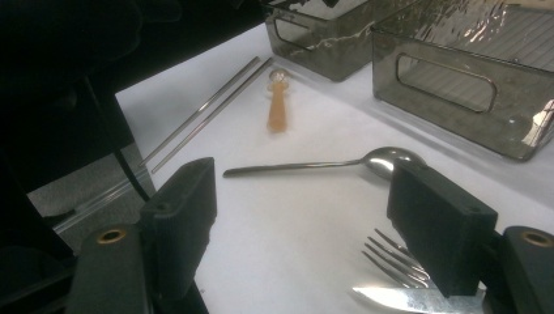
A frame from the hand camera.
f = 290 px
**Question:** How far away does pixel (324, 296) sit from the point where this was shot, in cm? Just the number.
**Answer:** 18.2

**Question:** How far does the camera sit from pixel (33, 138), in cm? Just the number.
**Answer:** 116.9

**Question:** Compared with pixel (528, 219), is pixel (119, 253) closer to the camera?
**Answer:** yes

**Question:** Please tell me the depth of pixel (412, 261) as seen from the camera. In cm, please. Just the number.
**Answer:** 18.3

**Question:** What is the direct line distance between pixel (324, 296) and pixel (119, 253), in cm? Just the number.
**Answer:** 15.7

